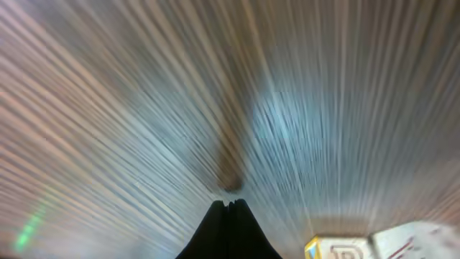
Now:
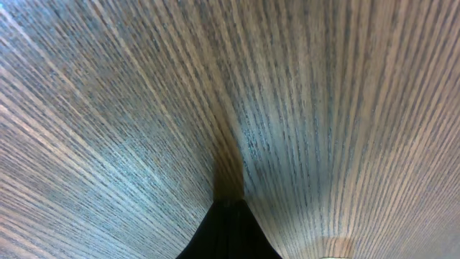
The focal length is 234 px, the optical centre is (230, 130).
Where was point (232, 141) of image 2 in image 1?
moved
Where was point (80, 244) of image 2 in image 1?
[118, 146]
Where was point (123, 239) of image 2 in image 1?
[175, 147]
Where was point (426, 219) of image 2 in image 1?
out of view
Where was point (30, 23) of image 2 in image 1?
out of view
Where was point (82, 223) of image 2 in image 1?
[119, 108]
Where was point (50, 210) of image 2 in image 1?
[72, 74]
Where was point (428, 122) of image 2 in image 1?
out of view
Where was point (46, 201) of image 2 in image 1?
[63, 54]
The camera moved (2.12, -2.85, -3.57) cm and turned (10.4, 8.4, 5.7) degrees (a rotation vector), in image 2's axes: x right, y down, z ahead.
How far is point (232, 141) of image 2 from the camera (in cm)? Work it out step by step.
Match in image 1: it moved, so can't triangulate
Depth ≈ 7.6 cm
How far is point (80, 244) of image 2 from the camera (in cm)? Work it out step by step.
Match in image 1: (118, 146)
Lens distortion: small
Corrected for the turn = (118, 146) rotated by (-10.4, -8.4, -5.7) degrees = (72, 208)
Disparity in y = 208 - 244 = -36 px
Pixels from centre = 208 - 130 = 78 px
Depth = (focal length * move down - pixels from centre * move ahead) / disparity = (234 * (-2.85) - 78 * (-3.57)) / (-36) = (-666.9 - (-278.46)) / (-36) = -388.44 / (-36) = 10.8 cm
